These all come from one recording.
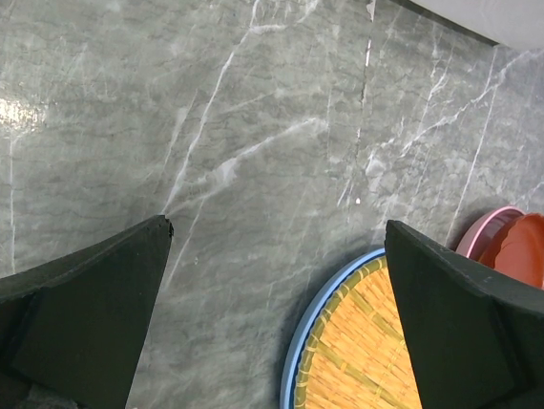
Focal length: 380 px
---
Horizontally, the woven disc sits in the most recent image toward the right.
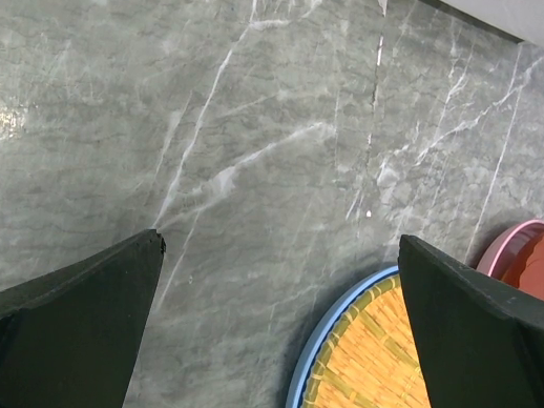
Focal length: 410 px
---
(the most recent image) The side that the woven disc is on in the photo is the right.
